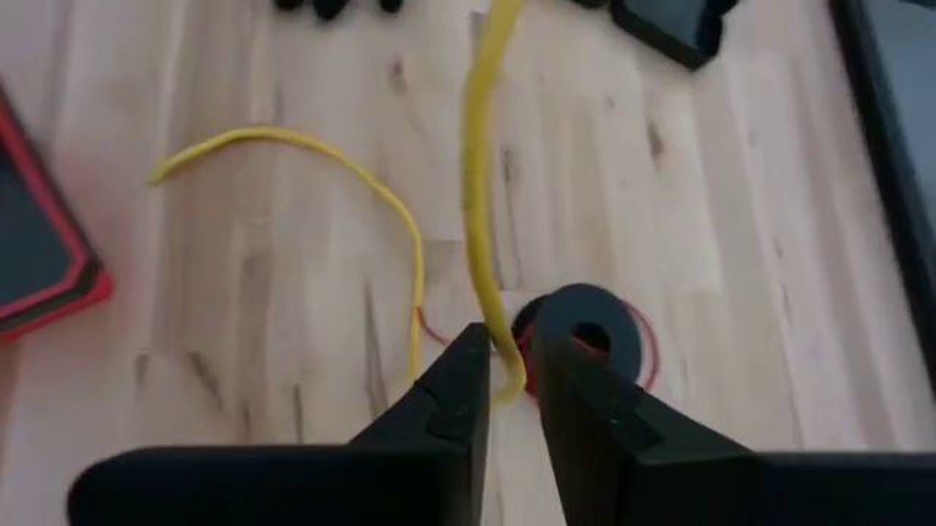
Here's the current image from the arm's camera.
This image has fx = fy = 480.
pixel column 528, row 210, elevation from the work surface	0 cm
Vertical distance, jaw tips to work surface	16 cm
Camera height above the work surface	26 cm
